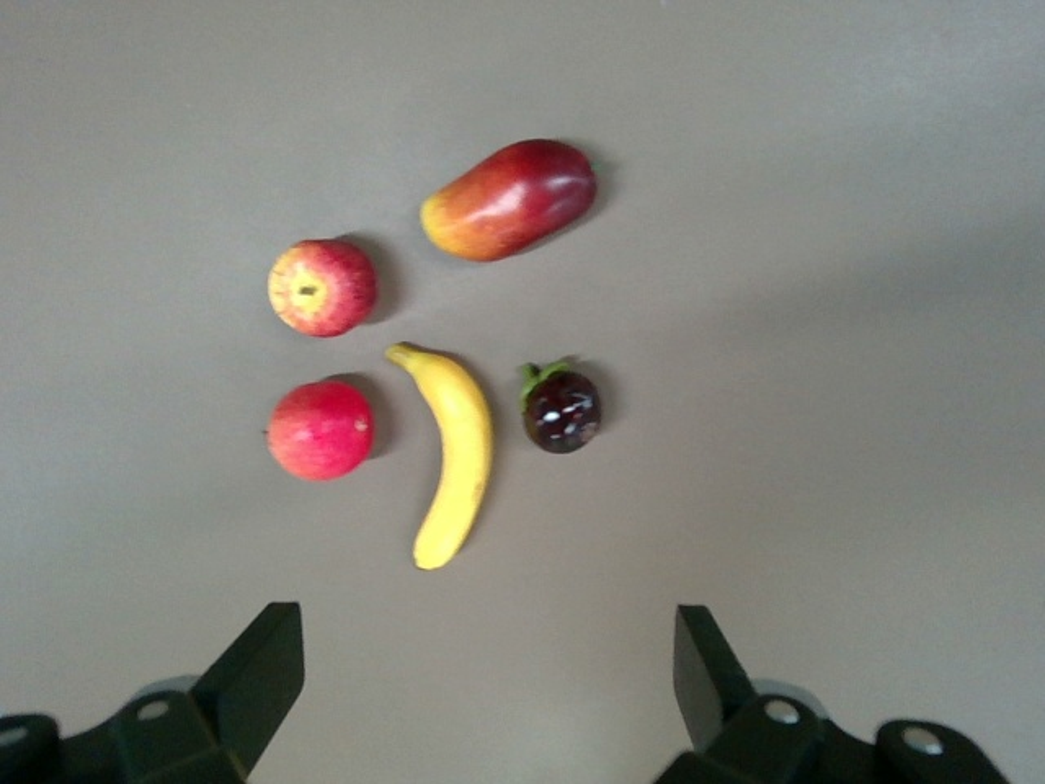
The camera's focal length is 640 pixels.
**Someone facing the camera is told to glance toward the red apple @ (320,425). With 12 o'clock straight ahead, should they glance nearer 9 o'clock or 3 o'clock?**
3 o'clock.

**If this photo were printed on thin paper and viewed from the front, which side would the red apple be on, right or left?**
Left.

